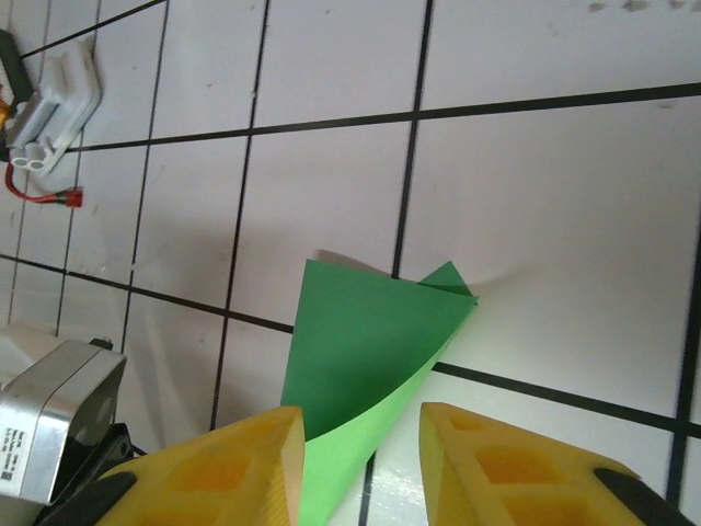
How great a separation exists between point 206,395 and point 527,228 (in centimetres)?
18.9

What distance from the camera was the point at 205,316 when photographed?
9.71 inches

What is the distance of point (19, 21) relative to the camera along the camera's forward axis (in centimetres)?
44.2

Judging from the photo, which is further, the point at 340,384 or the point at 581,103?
the point at 340,384

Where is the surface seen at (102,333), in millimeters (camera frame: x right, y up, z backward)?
(-178, -48, -309)

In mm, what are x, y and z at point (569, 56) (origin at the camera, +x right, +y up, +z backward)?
(76, 74, -149)

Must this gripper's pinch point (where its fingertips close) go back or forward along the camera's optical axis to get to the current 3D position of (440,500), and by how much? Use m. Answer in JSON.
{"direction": "back", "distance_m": 0.022}

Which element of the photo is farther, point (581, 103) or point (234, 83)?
point (234, 83)

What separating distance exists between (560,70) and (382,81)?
73 mm

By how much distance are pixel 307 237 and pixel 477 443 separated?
0.492 feet

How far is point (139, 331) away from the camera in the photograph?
0.928ft

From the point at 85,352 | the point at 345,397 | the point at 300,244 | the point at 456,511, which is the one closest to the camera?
the point at 456,511

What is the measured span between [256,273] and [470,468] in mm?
177

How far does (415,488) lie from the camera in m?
0.169

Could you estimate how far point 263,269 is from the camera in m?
0.224

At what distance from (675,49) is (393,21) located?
0.354ft

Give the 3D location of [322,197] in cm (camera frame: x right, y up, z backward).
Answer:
(-1.3, 3.3, -20.5)

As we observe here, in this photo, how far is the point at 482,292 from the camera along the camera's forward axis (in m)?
0.160

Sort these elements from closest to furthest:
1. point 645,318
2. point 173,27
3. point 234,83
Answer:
point 645,318
point 234,83
point 173,27

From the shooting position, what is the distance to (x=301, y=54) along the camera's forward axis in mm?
220

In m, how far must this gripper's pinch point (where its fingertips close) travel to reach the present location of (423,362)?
0.082

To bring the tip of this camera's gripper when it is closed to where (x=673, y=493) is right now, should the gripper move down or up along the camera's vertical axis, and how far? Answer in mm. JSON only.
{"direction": "down", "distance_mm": 32}

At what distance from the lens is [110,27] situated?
335 millimetres

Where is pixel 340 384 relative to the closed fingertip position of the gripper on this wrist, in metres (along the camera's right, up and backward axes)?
(-0.007, -0.017, -0.098)

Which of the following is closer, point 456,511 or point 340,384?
point 456,511

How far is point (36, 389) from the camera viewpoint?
13.9 centimetres

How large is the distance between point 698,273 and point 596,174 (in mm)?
42
